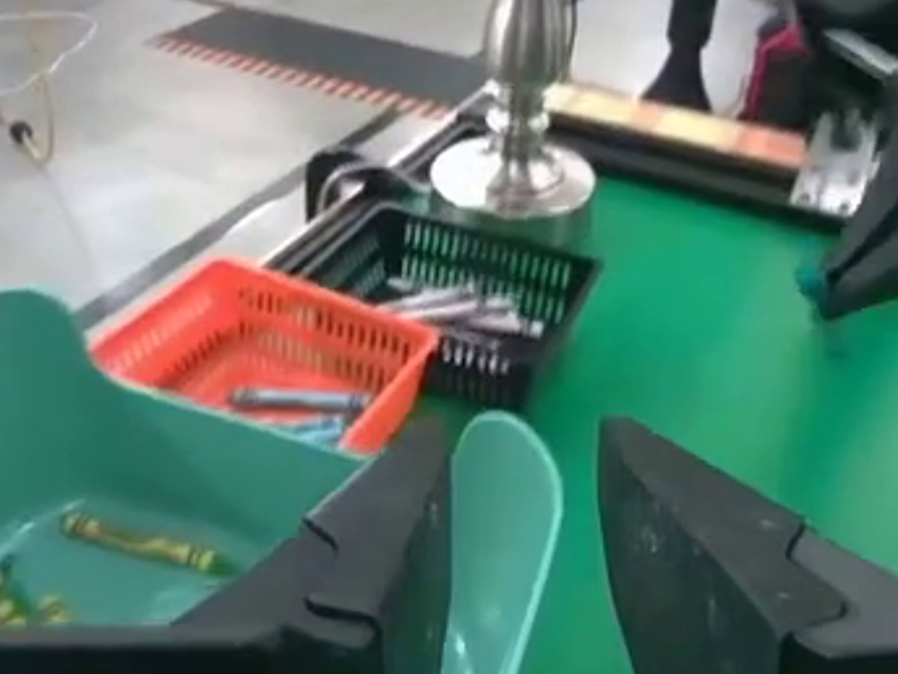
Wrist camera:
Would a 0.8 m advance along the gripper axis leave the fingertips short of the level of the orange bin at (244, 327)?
No
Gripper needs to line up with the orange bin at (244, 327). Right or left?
left
